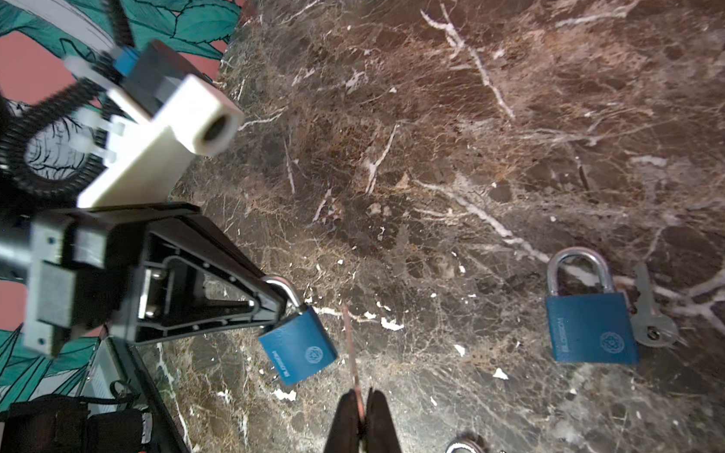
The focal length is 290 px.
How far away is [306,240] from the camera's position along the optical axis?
0.32 metres

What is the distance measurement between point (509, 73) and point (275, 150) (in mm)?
291

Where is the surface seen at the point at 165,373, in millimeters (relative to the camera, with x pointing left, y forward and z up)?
(290, 414, -203)

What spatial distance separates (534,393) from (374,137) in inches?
9.57

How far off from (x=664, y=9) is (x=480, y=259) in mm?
188

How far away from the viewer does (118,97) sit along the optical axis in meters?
0.14

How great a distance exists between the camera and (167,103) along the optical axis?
14.6cm

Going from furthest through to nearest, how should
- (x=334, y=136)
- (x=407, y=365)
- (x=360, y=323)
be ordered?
(x=334, y=136) > (x=360, y=323) > (x=407, y=365)

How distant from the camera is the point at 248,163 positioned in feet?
1.43

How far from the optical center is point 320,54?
0.41 m

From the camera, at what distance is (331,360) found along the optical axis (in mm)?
172

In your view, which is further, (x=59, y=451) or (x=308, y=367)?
(x=59, y=451)

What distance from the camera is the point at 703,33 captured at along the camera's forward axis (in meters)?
0.18

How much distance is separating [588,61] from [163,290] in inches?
12.22

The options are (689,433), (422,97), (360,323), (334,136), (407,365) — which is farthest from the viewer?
(334,136)

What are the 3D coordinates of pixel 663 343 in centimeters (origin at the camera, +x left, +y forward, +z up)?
(-15.6, 14.9, -5.7)

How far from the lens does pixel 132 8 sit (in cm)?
52.9

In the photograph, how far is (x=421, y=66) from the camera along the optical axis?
298 mm

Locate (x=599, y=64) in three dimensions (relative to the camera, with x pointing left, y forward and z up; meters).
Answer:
(-0.163, 0.208, 0.104)

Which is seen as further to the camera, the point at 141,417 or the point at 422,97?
the point at 141,417

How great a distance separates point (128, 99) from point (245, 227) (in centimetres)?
26.1

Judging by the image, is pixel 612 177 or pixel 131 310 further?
pixel 612 177

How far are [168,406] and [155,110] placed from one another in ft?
1.34
